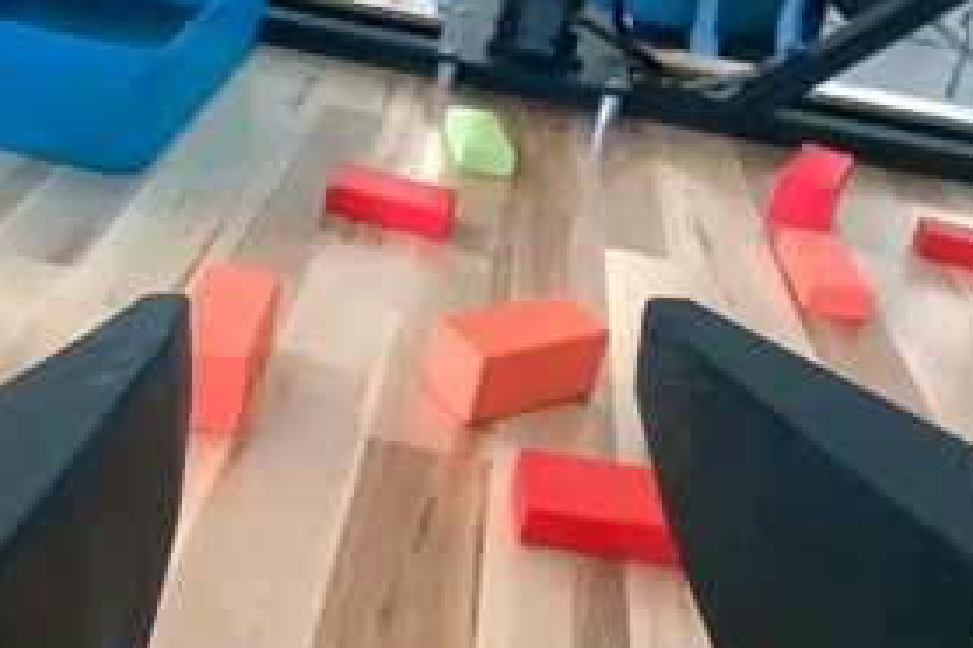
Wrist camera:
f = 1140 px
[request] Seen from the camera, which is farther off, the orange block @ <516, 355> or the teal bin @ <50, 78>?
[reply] The teal bin.
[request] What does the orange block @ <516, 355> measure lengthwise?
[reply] 2.7 in.
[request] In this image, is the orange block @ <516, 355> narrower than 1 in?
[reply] No.
